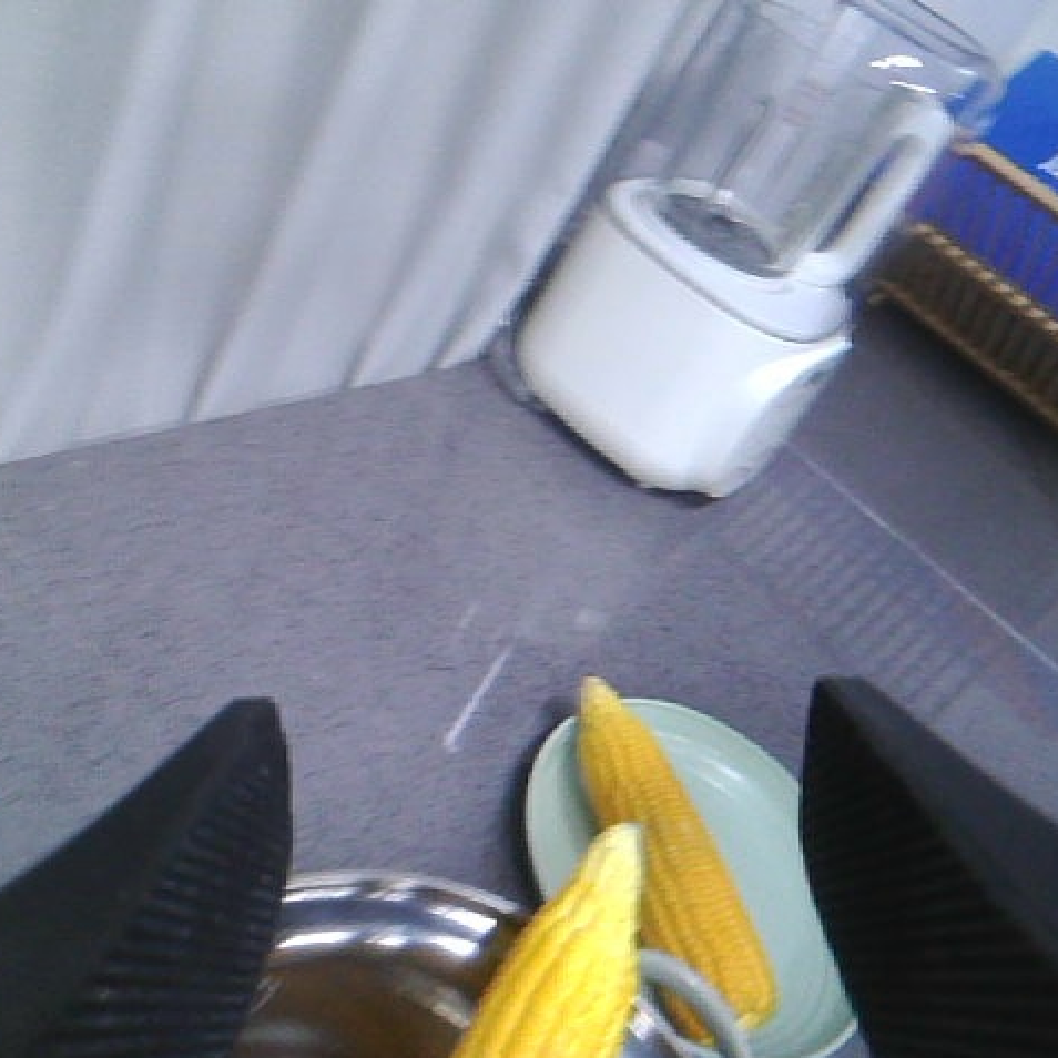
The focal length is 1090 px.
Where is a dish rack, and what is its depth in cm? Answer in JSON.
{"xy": [1010, 276], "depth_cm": 116.9}
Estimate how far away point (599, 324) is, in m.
0.777
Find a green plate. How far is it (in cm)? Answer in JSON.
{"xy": [744, 792], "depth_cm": 60.7}
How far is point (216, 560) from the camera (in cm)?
58.2
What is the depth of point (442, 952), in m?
0.341
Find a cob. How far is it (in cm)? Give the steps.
Location: (557, 1003)
Edges: (521, 934), (634, 994)
Apparent size = √((634 - 521)² + (994 - 934)²) = 128 px
Actual size ≈ 3.6 cm
Depth = focal length · actual size / apparent size = 1090 · 3.6 / 128 = 30.7 cm
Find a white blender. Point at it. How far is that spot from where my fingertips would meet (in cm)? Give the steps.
Where the fingertips would meet: pixel (548, 751), depth ≈ 12.0 cm
White blender: pixel (686, 331), depth ≈ 74.3 cm
Forward = object depth - fingertip depth = 74.3 - 12.0 = 62.3 cm
Right of the fingertips ≈ 9.5 cm
Down from the fingertips ≈ -13.1 cm
Straight-line distance = √(forward² + right² + down²) = √(62.3² + 9.5² + (-13.1)²) = 64.4 cm
